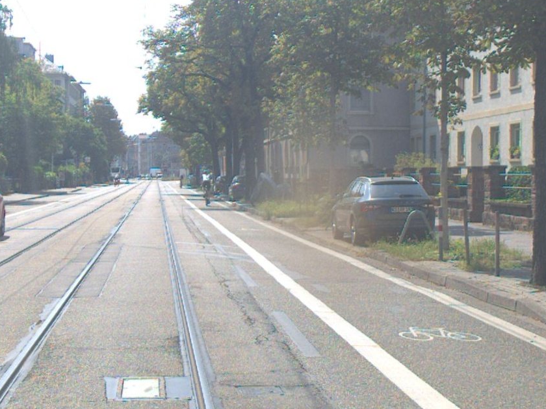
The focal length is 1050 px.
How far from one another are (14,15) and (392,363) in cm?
6182

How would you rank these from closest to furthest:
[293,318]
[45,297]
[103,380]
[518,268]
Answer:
1. [103,380]
2. [293,318]
3. [45,297]
4. [518,268]

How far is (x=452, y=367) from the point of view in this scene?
8.64 m

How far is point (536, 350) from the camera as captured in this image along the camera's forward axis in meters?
9.58

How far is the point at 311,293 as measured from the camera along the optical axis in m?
13.9

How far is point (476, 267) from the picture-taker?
1662 cm

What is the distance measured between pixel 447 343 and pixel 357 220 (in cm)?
1420

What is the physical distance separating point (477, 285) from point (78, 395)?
7906 millimetres

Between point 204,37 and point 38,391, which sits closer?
point 38,391

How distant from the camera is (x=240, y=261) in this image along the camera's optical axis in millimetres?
18905

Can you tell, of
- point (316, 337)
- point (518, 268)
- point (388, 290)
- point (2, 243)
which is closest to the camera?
point (316, 337)

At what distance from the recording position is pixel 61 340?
9705 mm

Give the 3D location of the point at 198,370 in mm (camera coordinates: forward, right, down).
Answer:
(8179, -581, 1230)

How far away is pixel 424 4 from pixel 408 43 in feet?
6.68

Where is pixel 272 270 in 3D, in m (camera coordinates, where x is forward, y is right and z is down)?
(17.08, -0.02, 1.02)

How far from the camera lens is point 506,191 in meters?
29.5

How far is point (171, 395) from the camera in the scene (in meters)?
7.28

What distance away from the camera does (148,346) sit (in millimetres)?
9373

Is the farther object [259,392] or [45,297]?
[45,297]

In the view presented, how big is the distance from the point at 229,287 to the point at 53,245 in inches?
380

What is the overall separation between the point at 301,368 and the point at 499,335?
288 cm

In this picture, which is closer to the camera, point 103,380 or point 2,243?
point 103,380

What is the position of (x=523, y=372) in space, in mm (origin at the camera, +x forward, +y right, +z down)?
(8362, 1939, 1249)
